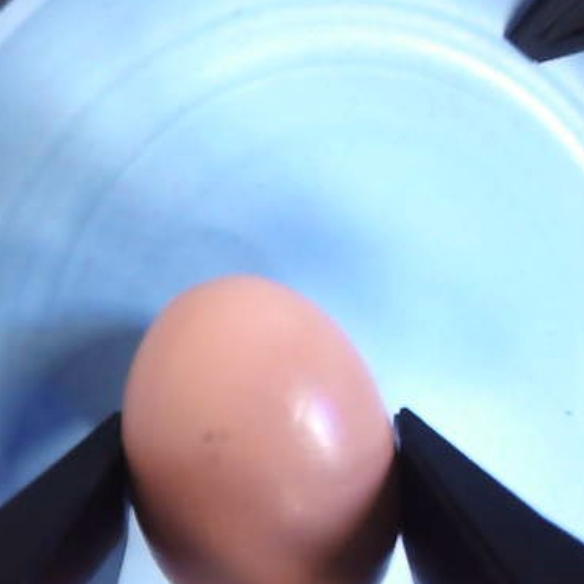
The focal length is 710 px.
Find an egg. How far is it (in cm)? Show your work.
Pixel: (258, 455)
Opposite edges: (127, 456), (392, 456)
Apparent span = 392 − 127 = 265 px
True span ≈ 3.9 cm
Distance from the camera = focal length × true span ÷ apparent span = 710 × 3.9 ÷ 265 = 10.4 cm
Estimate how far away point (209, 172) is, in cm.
15.4
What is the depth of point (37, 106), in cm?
13.1
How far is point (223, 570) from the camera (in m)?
0.098
